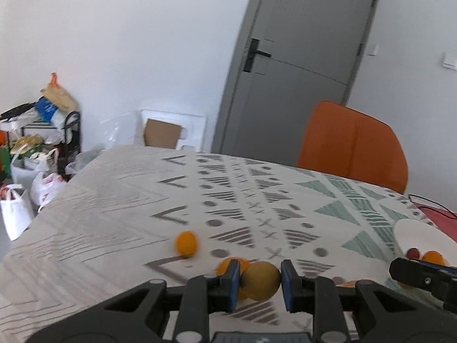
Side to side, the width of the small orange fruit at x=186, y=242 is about 24 millimeters.
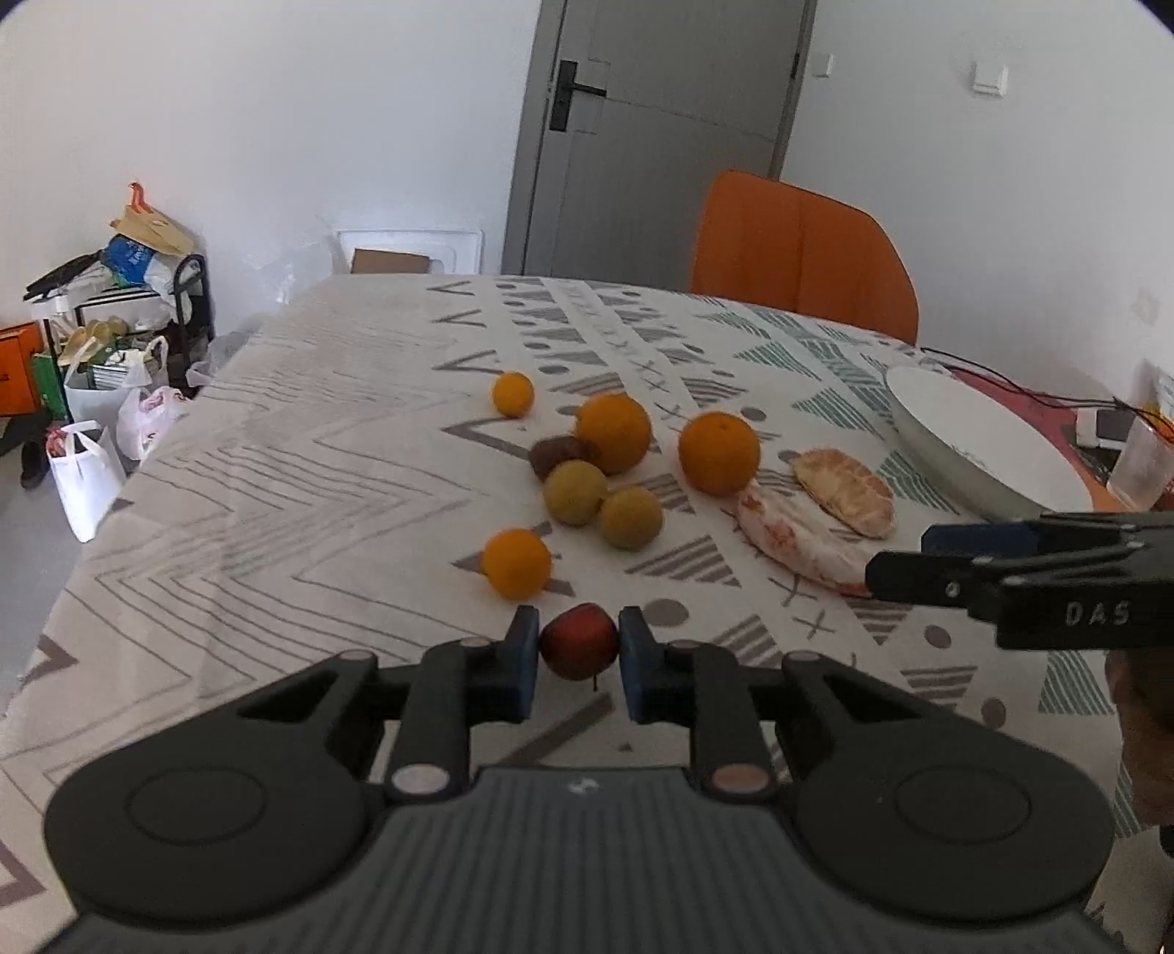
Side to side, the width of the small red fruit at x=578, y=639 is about 19 millimeters.
